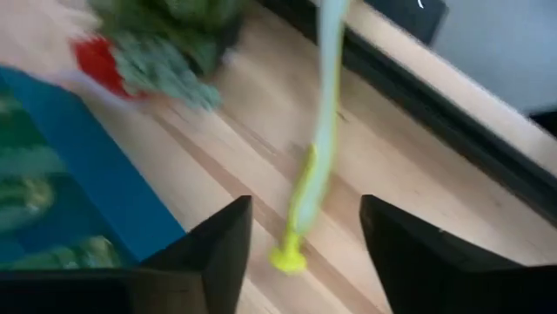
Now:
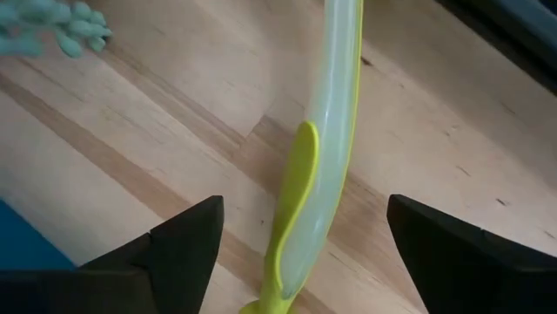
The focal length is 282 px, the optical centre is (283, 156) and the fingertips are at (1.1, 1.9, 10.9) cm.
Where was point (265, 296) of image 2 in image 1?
[283, 234]
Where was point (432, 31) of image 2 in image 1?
[371, 101]
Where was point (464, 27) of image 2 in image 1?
[385, 99]
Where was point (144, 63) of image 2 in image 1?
[235, 115]
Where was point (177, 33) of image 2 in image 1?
[252, 101]
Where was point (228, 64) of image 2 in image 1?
[274, 116]
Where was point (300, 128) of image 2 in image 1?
[308, 147]
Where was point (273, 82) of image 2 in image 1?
[295, 124]
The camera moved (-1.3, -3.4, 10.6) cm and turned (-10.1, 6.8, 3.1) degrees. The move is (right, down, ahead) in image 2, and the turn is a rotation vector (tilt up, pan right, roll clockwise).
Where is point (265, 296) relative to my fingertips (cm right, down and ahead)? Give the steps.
In image 1: (283, 234)
Lens distortion: small
Without the rotation = (283, 234) rotated by (10.1, -6.8, -3.1) degrees = (253, 184)
Shift in y = 184 - 296 = -112 px
Pixels from centre = 184 - 156 = 28 px
Depth = (focal length * move down - pixels from centre * move ahead) / shift = (282 * (-3.4) - 28 * 10.6) / (-112) = (-958.8 - 296.8) / (-112) = -1255.6 / (-112) = 11.2 cm
Right of the camera = (x - centre x) * depth / focal length = (265 - 283) * 11.2 / 282 = -0.7 cm
Down from the camera = (y - centre y) * depth / focal length = (296 - 156) * 11.2 / 282 = 5.6 cm
Offset = (right, down, depth) - fingertips = (-0.7, 5.6, 11.2) - (1.1, 1.9, 10.9) = (-1.8, 3.7, 0.3) cm
Between the fingers? no
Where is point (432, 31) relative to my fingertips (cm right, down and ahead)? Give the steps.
In image 1: (371, 101)
Lens distortion: small
Without the rotation = (371, 101) rotated by (10.1, -6.8, -3.1) degrees = (334, 45)
Shift in x = 334 - 432 = -98 px
Pixels from centre = 334 - 283 = 51 px
Depth = (focal length * move right - pixels from centre * move ahead) / shift = (282 * (-1.3) - 51 * 10.6) / (-98) = (-366.6 - 540.6) / (-98) = -907.2 / (-98) = 9.3 cm
Right of the camera = (x - centre x) * depth / focal length = (432 - 283) * 9.3 / 282 = 4.9 cm
Down from the camera = (y - centre y) * depth / focal length = (31 - 156) * 9.3 / 282 = -4.1 cm
Offset = (right, down, depth) - fingertips = (4.9, -4.1, 9.3) - (1.1, 1.9, 10.9) = (3.8, -6.0, -1.6) cm
Between the fingers? no
